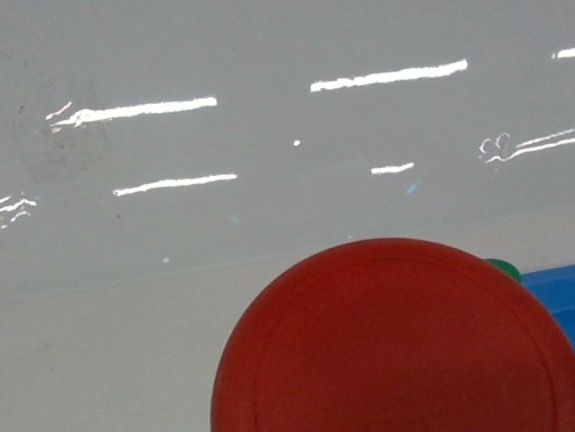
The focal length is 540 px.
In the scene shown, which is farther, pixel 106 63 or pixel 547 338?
pixel 106 63

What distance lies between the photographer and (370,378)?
0.06 metres

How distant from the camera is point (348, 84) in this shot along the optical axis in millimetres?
572

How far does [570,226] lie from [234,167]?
36.7cm

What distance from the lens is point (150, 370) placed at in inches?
17.84

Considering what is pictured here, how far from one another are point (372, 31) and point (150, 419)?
1.415 ft

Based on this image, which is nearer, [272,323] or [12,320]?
[272,323]

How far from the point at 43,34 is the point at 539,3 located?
51.6 cm

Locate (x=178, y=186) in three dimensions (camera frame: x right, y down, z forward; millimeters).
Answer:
(-114, -31, 573)

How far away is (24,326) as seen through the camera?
1.732 feet

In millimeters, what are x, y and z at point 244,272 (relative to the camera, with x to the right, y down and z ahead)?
(-44, 59, 562)

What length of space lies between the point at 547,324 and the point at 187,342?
0.44 meters

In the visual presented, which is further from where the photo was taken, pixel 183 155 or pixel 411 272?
pixel 183 155

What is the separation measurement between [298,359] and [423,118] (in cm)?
54.9

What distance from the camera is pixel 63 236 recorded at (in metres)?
0.57

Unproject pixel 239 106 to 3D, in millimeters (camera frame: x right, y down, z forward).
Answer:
(-49, -114, 569)

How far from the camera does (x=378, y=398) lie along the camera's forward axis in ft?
0.20

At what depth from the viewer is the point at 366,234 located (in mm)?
587

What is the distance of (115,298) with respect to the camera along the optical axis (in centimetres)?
54.9

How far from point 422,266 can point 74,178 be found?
55.6cm

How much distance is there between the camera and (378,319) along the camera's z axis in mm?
65
